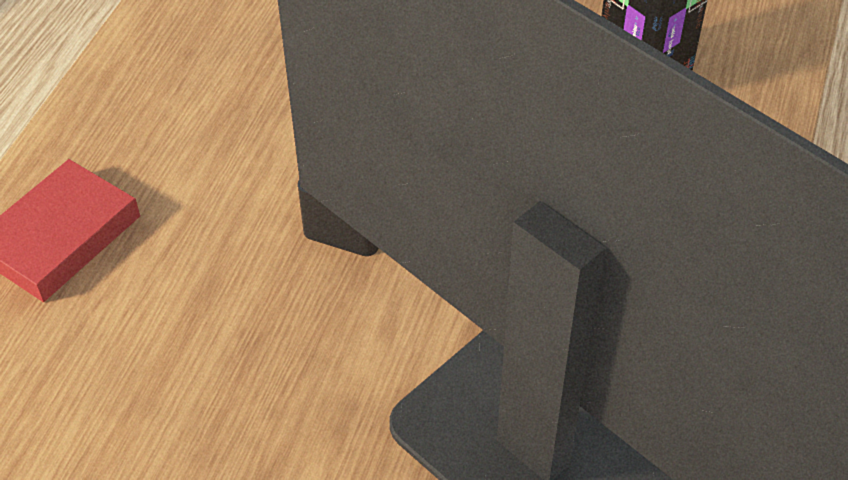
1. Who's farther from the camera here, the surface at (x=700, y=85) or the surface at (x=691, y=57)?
surface at (x=691, y=57)
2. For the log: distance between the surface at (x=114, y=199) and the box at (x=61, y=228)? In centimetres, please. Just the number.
5.4
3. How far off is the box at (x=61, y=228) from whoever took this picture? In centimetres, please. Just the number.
113.4
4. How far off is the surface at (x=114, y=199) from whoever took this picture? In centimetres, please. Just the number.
115.5
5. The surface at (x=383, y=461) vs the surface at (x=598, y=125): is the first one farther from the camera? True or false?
true
